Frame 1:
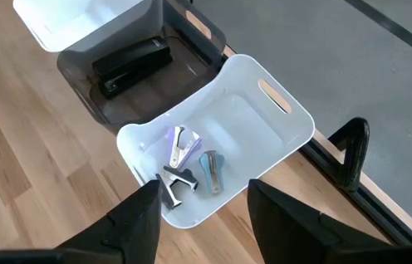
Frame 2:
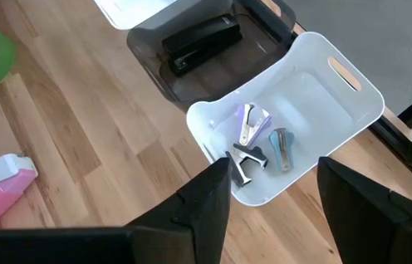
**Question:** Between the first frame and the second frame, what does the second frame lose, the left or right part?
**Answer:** right

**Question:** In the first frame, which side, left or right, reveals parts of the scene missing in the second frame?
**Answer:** right

